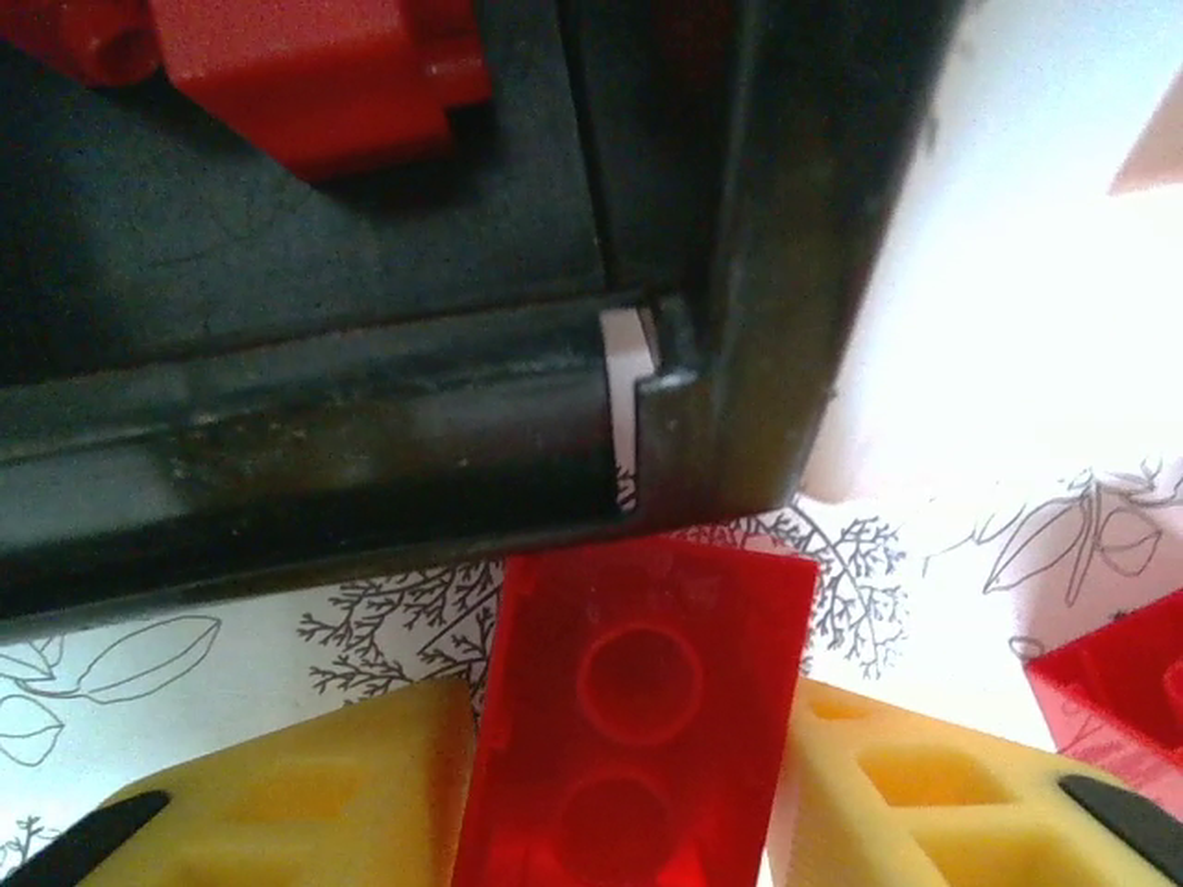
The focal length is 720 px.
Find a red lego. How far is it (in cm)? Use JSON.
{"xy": [647, 656], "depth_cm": 7.3}
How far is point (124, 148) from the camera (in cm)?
8.2
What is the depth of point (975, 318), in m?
0.10
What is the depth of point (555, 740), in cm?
7.3
